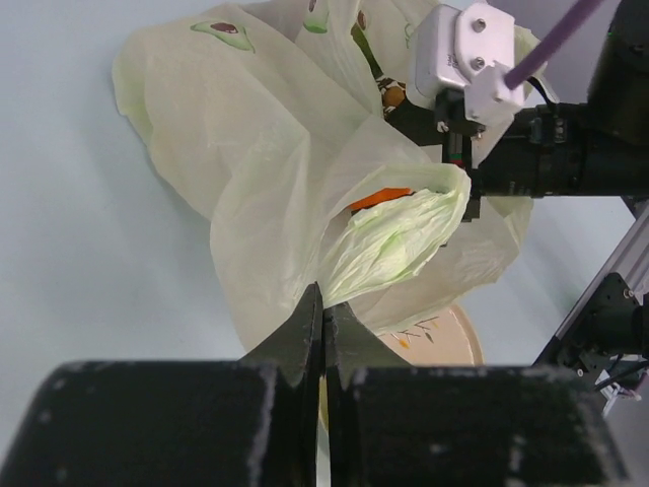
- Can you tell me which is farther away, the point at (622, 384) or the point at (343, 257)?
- the point at (622, 384)
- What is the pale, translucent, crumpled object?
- A plastic bag
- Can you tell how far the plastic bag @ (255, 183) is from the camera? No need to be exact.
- approx. 25 centimetres
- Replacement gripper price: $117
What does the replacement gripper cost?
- $117
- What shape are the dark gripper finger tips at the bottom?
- They taper to a narrow point.
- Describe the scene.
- A crumpled, pale plastic bag with avocado prints lies on a light surface, with something orange visible inside it. Dark gripper fingers reach in from the bottom and meet at the bag, while another black robot arm with a light-coloured device on it comes in from the right. Part of a peach-coloured item with a rounded edge shows beneath the bag.
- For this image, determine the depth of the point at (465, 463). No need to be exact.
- approx. 3 centimetres
